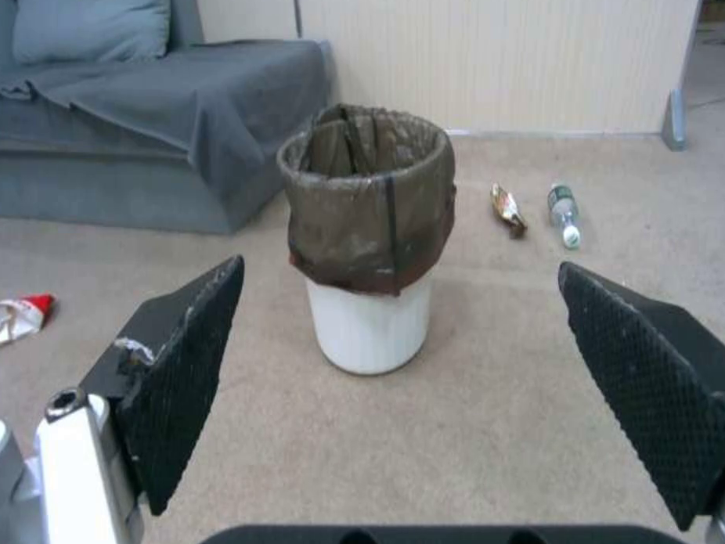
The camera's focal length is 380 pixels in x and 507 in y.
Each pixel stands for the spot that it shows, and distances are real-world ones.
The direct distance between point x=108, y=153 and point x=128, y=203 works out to 121 millimetres.
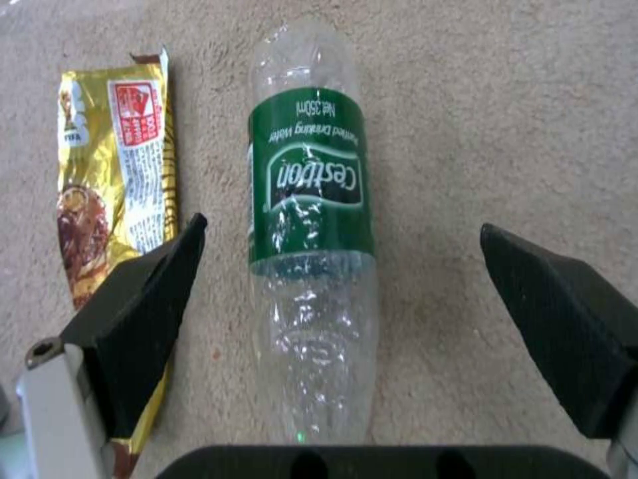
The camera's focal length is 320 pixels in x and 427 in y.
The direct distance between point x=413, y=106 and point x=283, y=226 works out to 112 millimetres.
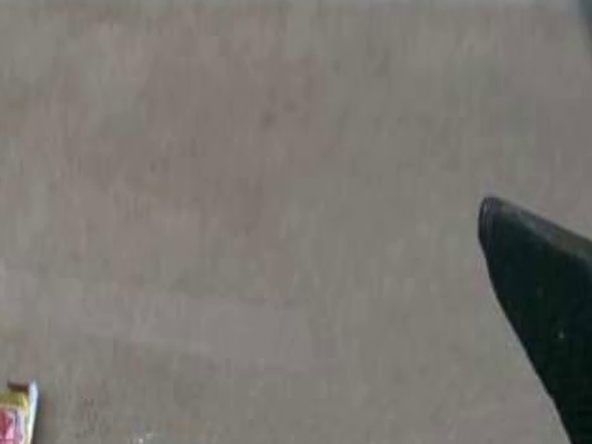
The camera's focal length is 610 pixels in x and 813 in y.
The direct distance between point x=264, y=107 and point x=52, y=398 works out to 343 millimetres.
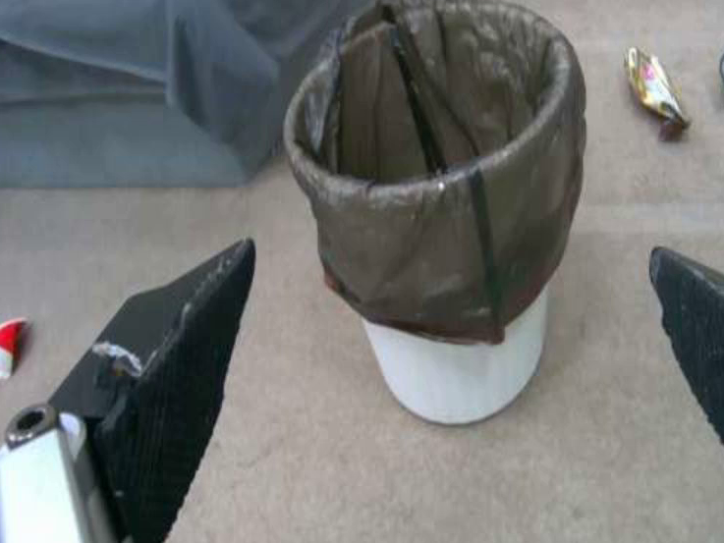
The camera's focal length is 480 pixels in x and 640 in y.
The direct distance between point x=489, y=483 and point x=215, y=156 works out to 688 millimetres.
